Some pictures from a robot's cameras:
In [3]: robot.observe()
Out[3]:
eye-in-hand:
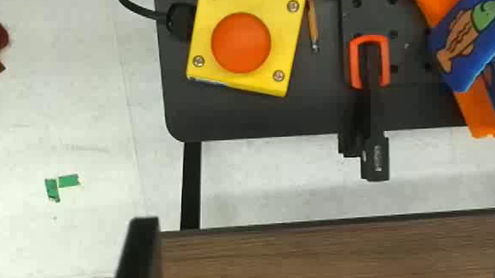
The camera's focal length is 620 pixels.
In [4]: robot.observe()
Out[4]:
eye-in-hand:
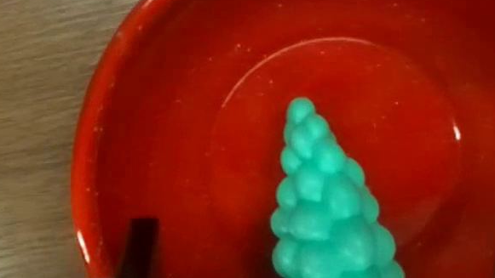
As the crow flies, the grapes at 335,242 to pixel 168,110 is 0.074 meters.
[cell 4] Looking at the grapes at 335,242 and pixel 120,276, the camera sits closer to pixel 120,276.
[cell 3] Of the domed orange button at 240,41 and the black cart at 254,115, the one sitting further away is the black cart.
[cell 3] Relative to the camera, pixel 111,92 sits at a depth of 1.252 meters.
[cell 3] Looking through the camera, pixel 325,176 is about 1.249 meters away.
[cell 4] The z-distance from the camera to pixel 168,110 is 0.221 meters.
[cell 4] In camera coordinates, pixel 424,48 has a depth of 0.222 meters.
